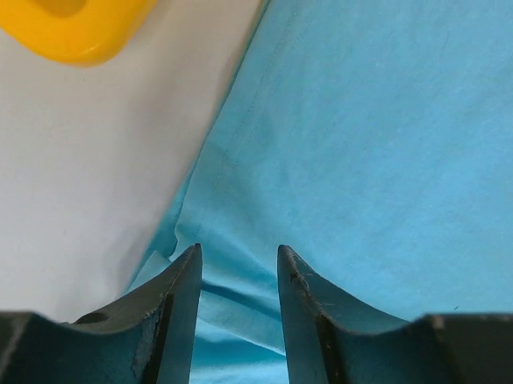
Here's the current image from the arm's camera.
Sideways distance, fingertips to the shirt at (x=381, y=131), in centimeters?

right: 7.4 centimeters

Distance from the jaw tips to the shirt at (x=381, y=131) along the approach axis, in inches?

2.2 inches

